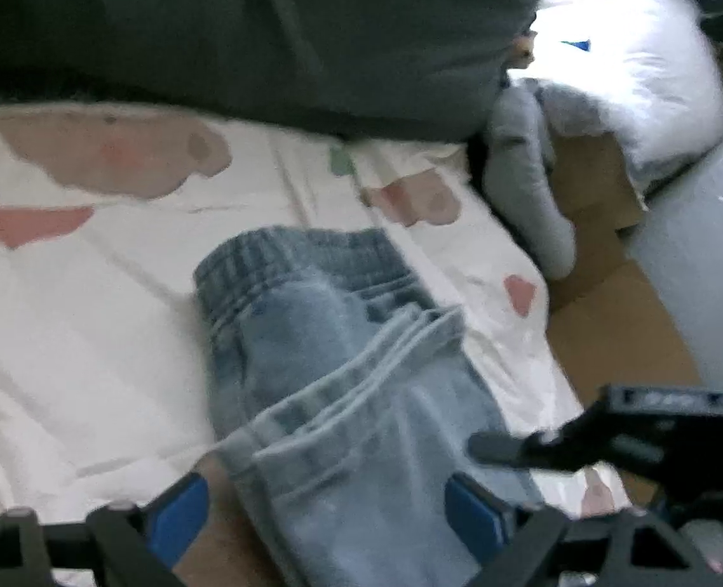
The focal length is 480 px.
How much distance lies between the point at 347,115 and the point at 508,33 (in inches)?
10.20

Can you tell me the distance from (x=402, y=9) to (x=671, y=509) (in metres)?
0.485

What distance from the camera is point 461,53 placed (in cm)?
51.1

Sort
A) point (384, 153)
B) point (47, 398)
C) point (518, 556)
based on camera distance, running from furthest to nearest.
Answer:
1. point (384, 153)
2. point (47, 398)
3. point (518, 556)

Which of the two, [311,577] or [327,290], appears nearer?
[311,577]

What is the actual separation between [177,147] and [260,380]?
228 millimetres

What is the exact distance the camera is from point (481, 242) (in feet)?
1.848

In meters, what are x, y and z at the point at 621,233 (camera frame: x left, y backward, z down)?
(-0.481, -0.788, -0.127)

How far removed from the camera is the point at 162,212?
28.9cm

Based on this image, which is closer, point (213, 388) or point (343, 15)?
point (213, 388)

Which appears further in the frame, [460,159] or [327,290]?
[460,159]

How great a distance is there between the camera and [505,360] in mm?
509

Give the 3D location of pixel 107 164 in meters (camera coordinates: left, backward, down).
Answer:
(0.165, -0.278, -0.093)

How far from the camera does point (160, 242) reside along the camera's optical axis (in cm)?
27.3

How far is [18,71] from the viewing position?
25.9cm

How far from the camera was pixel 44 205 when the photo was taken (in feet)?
0.733

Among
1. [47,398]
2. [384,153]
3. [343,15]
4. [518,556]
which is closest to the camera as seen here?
[518,556]

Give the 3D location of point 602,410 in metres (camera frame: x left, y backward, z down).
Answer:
(-0.131, -0.228, 0.058)

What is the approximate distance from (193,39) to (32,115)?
0.142m

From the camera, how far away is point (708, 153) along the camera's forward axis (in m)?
0.713

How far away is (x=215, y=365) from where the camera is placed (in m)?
0.232

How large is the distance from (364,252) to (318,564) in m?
0.197

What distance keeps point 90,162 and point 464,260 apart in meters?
0.397
